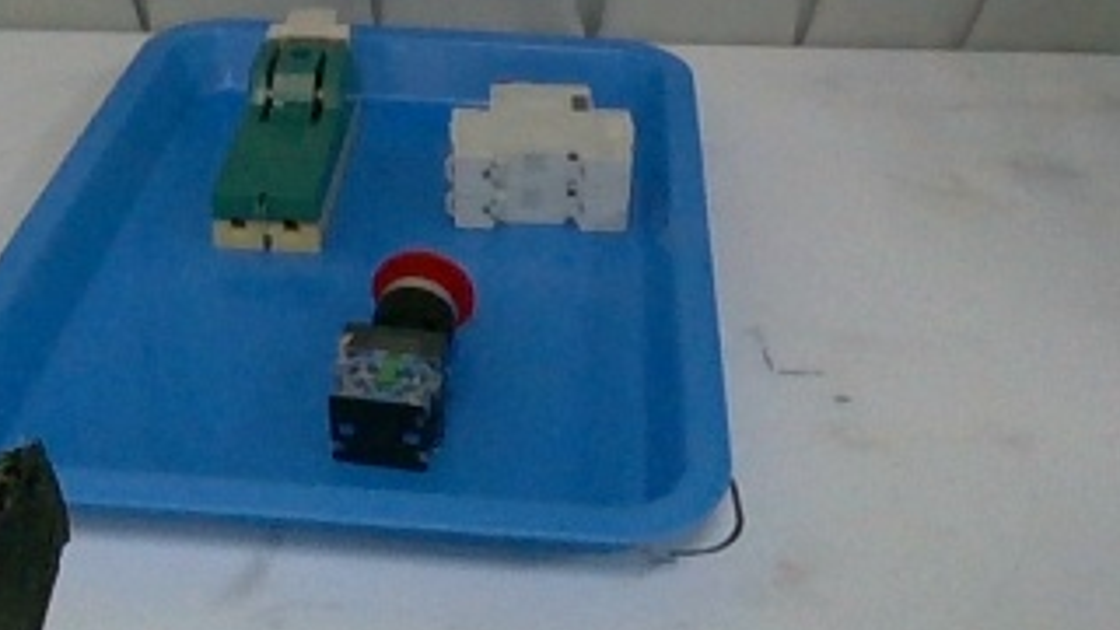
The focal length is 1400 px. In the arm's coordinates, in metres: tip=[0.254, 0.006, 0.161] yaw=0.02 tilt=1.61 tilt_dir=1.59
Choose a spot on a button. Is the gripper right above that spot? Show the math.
Button: pixel (400, 355)
Where the gripper would land: below the picture
Error right in the picture ≈ -0.029 m
Error up in the picture ≈ 0.304 m
Picture right, in the arm's axes = (cos(yaw), sin(yaw)) = (cos(0.02), sin(0.02)) = (1.000, 0.020)
Picture up, in the arm's axes = (-sin(yaw), cos(yaw)) = (-0.020, 1.000)
Move = error right × picture right + error up × picture up = -0.029 × (1.000, 0.020) + 0.304 × (-0.020, 1.000) = (-0.035, 0.303) m
Goal = tip + move = (0.254, 0.006) + (-0.035, 0.303) = (0.219, 0.309) m
Distance to move = √((-0.035)² + 0.303²) = 0.305 m
Lined up (within 0.02 m)? 0.305 ≥ 0.02, so no
